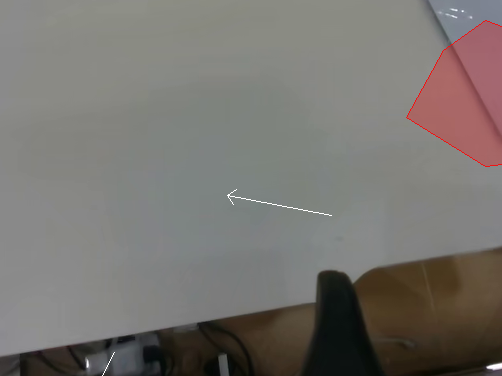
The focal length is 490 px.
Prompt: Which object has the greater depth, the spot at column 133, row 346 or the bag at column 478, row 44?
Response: spot at column 133, row 346

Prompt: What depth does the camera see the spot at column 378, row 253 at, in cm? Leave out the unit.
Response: 49.2

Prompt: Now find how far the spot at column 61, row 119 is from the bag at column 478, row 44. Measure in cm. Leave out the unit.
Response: 46.4

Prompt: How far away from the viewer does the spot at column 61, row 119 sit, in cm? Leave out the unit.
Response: 53.3

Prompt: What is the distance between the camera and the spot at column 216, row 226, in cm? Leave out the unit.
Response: 50.1

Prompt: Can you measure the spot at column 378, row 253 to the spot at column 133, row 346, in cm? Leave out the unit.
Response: 88.5

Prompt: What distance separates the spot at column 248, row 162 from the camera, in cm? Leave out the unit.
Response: 51.8

